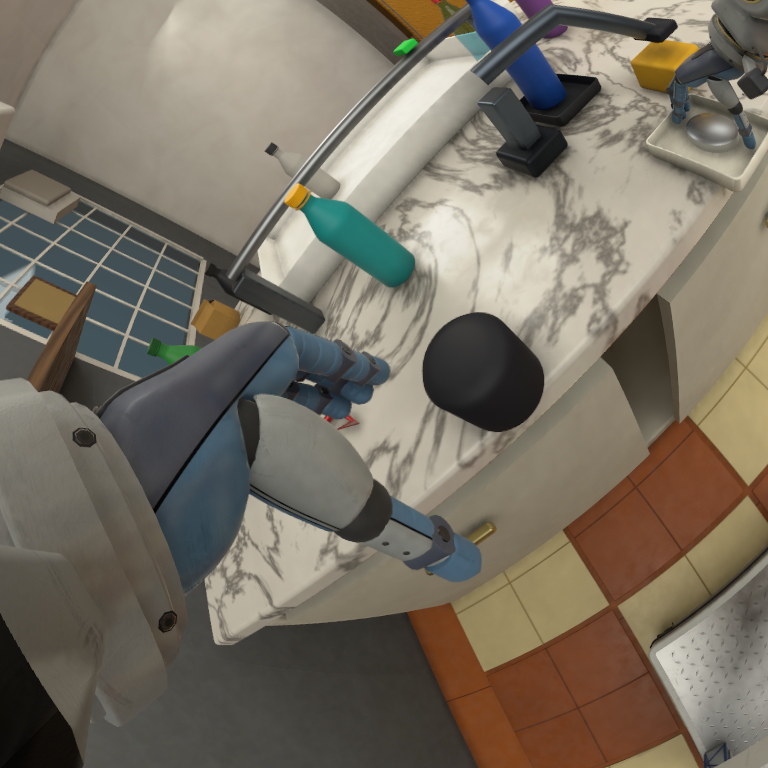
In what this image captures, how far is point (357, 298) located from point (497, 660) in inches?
46.39

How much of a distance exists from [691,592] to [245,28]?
12.143 ft

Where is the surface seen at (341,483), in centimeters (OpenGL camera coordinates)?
(-1.0, -2.3, -8.4)

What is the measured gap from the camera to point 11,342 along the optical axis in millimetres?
795

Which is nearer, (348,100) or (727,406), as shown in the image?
(727,406)

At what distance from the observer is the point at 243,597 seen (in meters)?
0.572

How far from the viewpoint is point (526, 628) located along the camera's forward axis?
3.049 ft

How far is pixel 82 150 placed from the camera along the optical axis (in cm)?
171.0

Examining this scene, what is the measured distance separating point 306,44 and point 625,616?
11.665ft

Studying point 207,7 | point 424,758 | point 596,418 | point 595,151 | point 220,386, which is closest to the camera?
point 220,386

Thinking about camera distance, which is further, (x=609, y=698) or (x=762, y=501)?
(x=609, y=698)

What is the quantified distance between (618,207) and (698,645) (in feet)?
3.010

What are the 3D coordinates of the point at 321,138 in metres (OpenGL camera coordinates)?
(-0.488, 1.915, -2.422)

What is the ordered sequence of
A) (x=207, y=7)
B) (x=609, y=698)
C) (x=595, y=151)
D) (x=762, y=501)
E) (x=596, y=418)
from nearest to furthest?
(x=595, y=151), (x=596, y=418), (x=762, y=501), (x=609, y=698), (x=207, y=7)

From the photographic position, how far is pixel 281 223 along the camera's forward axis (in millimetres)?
1080

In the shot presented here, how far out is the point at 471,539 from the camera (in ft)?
1.860

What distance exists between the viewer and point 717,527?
0.652 m

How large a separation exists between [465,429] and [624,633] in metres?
0.946

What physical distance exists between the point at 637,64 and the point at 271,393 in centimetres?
60.6

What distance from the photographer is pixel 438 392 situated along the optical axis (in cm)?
31.8

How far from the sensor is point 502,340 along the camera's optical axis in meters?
0.290

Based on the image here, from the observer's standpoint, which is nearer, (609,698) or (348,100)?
(609,698)

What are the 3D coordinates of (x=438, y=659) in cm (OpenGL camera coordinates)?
(20.0, -100.9, -108.5)
